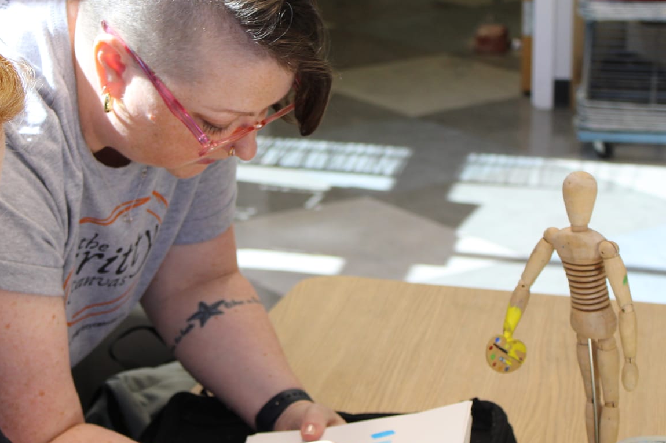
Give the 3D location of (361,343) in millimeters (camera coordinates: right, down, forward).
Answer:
(37, 161, 1479)

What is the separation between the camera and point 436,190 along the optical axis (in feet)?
11.9

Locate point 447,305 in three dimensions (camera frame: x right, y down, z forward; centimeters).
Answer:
(16, 12, 157)

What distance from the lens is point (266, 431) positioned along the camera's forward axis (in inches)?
51.5

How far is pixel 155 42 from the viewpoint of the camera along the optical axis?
3.79ft

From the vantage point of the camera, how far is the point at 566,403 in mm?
1344

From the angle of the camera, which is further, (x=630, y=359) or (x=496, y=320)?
(x=496, y=320)

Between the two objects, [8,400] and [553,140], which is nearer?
[8,400]

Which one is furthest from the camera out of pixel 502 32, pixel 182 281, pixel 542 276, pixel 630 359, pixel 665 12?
pixel 502 32

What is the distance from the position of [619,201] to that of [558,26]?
1074 mm

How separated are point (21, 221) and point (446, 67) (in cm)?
386

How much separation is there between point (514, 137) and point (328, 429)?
2935 mm

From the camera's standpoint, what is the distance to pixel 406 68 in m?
4.84

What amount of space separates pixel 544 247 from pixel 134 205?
526 mm

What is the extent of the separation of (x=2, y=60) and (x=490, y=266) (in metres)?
2.27

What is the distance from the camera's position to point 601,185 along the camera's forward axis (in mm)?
3613

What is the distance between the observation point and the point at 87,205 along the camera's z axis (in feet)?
4.29

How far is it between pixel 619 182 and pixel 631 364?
2616mm

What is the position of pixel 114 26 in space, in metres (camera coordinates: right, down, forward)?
(-0.23, -0.21, 1.18)

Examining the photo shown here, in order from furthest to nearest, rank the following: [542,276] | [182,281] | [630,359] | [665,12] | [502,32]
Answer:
1. [502,32]
2. [665,12]
3. [542,276]
4. [182,281]
5. [630,359]

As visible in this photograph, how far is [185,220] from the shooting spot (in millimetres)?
1513

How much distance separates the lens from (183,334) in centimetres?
147

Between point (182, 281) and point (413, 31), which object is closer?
point (182, 281)
